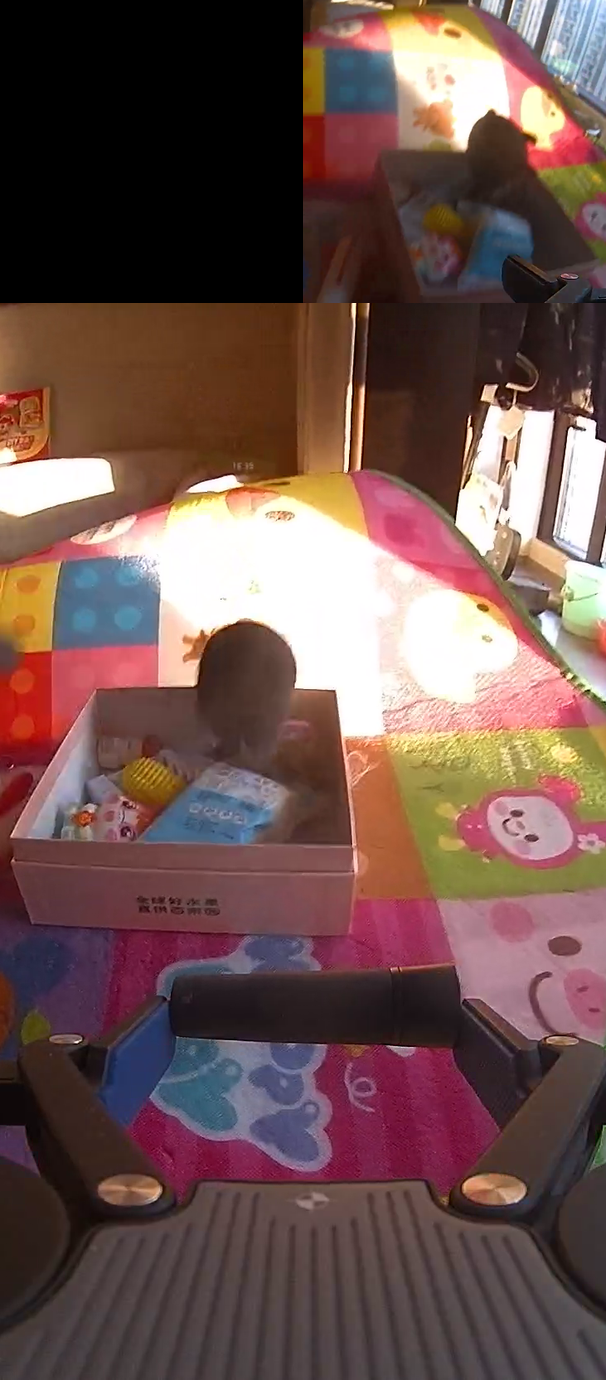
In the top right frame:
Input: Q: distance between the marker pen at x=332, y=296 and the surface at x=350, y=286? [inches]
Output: About 0.9 inches.
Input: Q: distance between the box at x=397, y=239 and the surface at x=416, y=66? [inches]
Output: About 10.6 inches.
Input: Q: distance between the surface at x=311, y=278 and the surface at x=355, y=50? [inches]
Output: About 11.6 inches.
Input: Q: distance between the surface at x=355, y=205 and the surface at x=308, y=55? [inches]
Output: About 7.9 inches.
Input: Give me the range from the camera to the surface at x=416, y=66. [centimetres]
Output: About 45.2 centimetres.
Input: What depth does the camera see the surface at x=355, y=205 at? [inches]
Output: About 14.3 inches.
